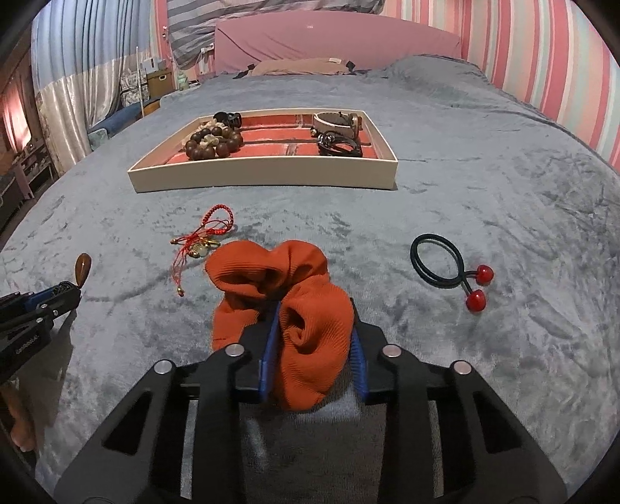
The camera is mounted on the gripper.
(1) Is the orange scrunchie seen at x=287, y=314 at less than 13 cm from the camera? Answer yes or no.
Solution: yes
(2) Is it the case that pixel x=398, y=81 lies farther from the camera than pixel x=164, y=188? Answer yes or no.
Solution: yes
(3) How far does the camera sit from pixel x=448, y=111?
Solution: 57.7 cm
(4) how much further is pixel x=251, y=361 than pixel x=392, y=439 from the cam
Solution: 3.0 cm
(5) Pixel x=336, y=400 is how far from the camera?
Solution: 11.0 cm
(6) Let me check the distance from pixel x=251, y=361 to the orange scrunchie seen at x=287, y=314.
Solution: 3.1 cm
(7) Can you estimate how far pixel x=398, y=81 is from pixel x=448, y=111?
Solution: 72.4 cm
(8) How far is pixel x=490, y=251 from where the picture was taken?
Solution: 18.0 cm
